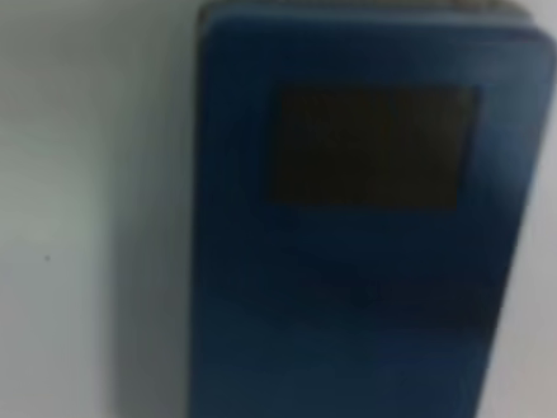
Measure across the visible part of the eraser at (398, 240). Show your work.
Real size ≈ 5.5 cm
Endpoints: (193, 235), (515, 244)
Size in the image = sqrt((515 - 193)^2 + (244 - 235)^2) = 322 px
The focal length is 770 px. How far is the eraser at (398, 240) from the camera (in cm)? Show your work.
Distance = focal length * real size / size in the image = 770 * 5.5 / 322 = 13.2 cm
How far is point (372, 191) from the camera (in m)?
0.129
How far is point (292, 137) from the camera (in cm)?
12.6
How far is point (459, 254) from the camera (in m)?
0.133
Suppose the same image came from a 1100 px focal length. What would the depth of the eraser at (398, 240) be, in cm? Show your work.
Distance = focal length * real size / size in the image = 1100 * 5.5 / 322 = 18.8 cm
